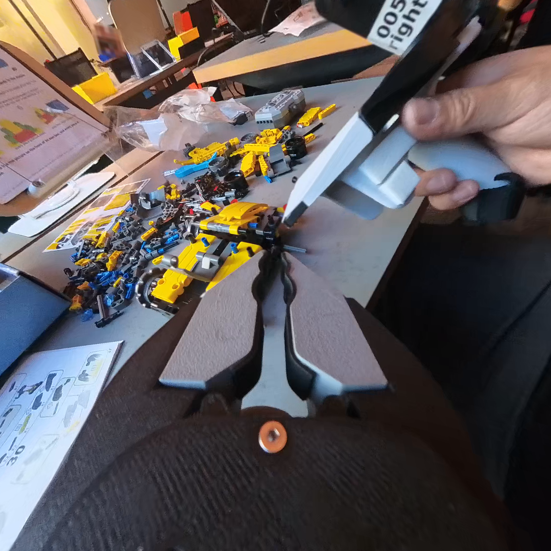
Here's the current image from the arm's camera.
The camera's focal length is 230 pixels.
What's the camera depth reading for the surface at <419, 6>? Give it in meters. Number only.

0.145

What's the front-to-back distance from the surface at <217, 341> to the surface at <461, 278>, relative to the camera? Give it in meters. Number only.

0.181

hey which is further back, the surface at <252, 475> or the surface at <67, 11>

surface at <67, 11>

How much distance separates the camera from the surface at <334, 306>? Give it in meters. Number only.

0.091

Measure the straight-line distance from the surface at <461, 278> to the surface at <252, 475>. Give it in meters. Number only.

0.302

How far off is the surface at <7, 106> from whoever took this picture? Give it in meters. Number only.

0.409

